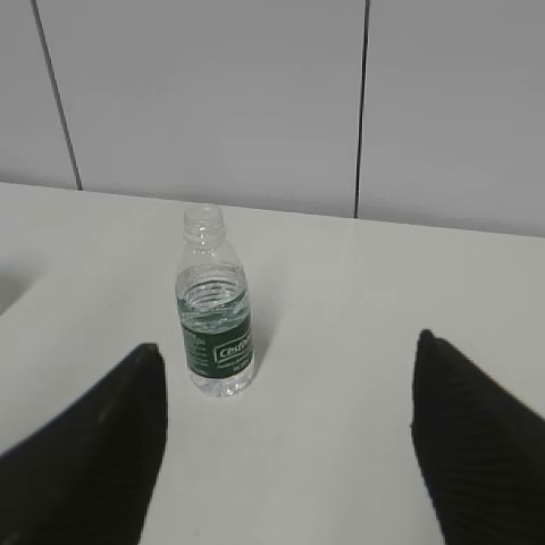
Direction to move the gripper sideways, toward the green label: left.
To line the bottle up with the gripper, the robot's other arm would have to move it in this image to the right.
